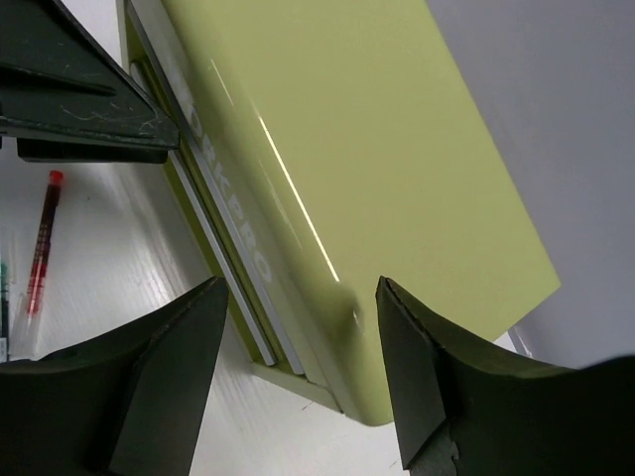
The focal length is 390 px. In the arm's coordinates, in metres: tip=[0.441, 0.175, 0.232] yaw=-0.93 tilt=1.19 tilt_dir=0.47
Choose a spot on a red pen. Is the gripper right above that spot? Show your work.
Red pen: pixel (43, 247)
Going straight down, the gripper lands at: (292, 290)
Offset right in the picture ≈ -0.133 m
Offset up in the picture ≈ 0.049 m
Picture right, in the arm's axes = (cos(yaw), sin(yaw)) = (cos(-0.93), sin(-0.93)) = (0.598, -0.802)
Picture up, in the arm's axes = (-sin(yaw), cos(yaw)) = (0.802, 0.598)
Move = offset right × picture right + offset up × picture up = -0.133 × (0.598, -0.802) + 0.049 × (0.802, 0.598) = (-0.040, 0.136) m
Target = tip + move = (0.441, 0.175) + (-0.040, 0.136) = (0.401, 0.311) m
Distance to move = √((-0.040)² + 0.136²) = 0.142 m
Lined up (within 0.02 m)? 0.142 ≥ 0.02, so no
